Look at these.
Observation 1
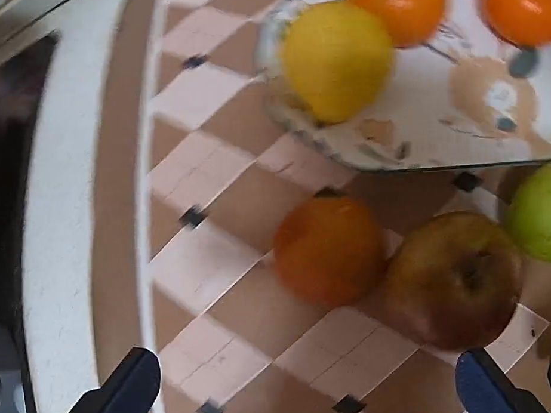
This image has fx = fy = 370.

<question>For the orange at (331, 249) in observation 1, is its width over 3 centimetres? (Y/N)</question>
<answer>Y</answer>
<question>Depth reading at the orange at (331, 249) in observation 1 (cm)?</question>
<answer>15.5 centimetres</answer>
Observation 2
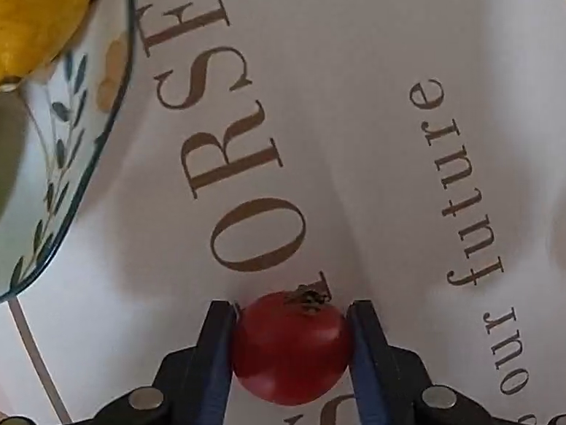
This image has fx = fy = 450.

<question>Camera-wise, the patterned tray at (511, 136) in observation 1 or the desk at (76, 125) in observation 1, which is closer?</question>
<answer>the patterned tray</answer>
